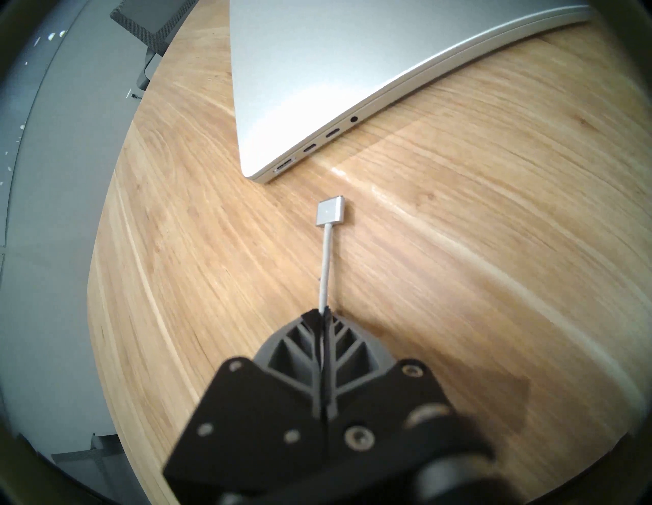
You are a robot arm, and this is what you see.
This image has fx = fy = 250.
Which object, the spot at <326, 55> or the spot at <132, 53>, has more distance to the camera?
the spot at <132, 53>
what's the gap in depth from the spot at <247, 333> to the spot at <85, 244>
No need to be exact. Write numbers in words.
one thousand seven hundred twenty-two millimetres
Between the spot at <401, 83> and the spot at <104, 312>, which is at greater depth?
the spot at <104, 312>
